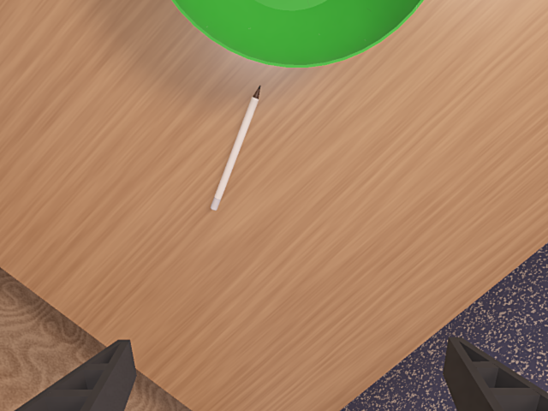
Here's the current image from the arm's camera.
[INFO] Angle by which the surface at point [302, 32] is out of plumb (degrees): 44
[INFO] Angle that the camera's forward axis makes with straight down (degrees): 17
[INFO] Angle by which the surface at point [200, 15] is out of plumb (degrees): 22
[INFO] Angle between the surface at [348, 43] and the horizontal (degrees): 65
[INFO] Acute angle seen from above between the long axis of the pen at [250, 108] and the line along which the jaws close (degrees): 67
